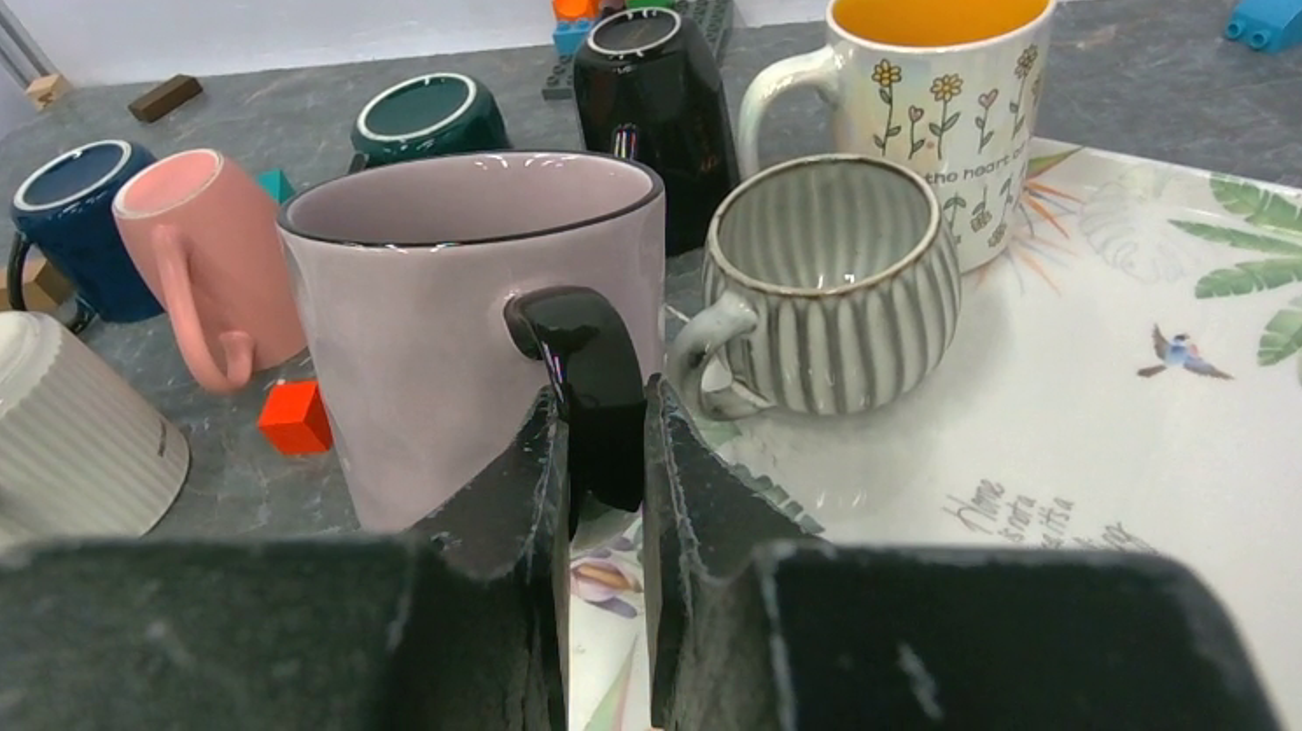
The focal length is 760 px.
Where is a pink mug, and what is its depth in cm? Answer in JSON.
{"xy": [193, 210], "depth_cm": 36.2}
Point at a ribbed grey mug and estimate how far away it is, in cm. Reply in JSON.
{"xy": [826, 320], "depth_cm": 26.2}
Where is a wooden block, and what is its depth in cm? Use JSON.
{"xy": [177, 91], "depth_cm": 70.8}
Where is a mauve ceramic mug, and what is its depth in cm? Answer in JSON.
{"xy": [476, 259], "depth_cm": 14.0}
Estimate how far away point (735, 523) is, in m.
0.080
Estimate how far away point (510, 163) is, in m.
0.215
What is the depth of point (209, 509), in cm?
35.7
